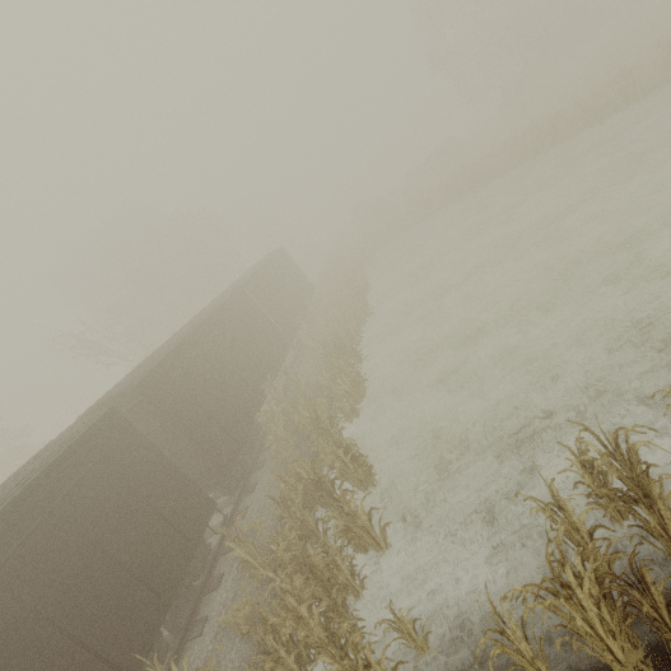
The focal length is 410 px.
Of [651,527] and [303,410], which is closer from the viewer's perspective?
[651,527]

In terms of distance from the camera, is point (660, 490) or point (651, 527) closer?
point (651, 527)

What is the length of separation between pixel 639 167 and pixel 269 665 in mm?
19436

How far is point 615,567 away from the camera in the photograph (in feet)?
18.3

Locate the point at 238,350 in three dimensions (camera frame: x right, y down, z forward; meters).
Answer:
(-3.72, 0.58, 15.71)

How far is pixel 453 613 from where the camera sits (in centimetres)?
657

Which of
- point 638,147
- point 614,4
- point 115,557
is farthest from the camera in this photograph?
point 614,4

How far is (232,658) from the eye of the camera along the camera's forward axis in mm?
7917

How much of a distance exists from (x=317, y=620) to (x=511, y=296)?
460 inches

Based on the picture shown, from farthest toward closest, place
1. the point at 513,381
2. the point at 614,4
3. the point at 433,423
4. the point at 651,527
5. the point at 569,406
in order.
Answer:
the point at 614,4, the point at 433,423, the point at 513,381, the point at 569,406, the point at 651,527

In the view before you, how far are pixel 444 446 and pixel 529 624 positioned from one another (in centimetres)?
467

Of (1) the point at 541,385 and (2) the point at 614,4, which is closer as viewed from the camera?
(1) the point at 541,385

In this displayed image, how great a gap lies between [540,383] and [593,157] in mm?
15381

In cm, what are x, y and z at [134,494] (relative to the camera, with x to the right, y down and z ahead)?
(-440, 347, 896)

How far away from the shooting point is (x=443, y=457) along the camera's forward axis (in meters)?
9.88

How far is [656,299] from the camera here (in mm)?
9504

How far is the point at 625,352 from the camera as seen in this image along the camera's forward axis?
28.9ft

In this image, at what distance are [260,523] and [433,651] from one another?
597 cm

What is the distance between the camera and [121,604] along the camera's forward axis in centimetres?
758

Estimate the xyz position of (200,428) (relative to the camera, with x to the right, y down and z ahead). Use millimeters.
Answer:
(-3872, 2663, 11737)

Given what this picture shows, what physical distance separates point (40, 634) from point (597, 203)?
1984cm

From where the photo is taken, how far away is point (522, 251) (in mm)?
16514

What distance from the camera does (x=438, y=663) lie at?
6.09 metres
